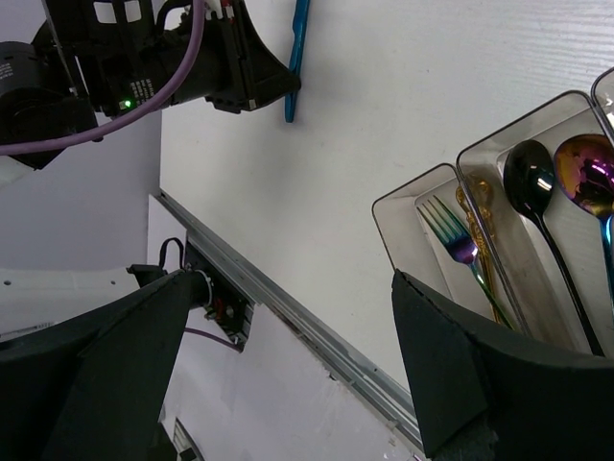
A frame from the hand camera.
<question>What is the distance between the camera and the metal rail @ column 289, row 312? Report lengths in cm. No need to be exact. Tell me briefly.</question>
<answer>The metal rail @ column 289, row 312 sits 52cm from the camera.</answer>
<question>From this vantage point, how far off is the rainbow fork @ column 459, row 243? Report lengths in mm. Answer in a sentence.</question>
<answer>Along the camera's viewing axis, the rainbow fork @ column 459, row 243 is 310mm out.</answer>
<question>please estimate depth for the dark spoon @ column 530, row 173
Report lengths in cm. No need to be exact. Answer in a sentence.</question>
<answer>Measured from the camera, the dark spoon @ column 530, row 173 is 26cm away.</answer>
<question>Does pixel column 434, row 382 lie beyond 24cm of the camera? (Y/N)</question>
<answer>N.</answer>
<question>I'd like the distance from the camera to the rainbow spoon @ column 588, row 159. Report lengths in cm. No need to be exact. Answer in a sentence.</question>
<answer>Along the camera's viewing axis, the rainbow spoon @ column 588, row 159 is 22cm out.</answer>
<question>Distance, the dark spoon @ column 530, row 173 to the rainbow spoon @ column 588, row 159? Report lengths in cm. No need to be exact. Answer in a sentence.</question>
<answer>The estimated distance from the rainbow spoon @ column 588, row 159 to the dark spoon @ column 530, row 173 is 4cm.</answer>
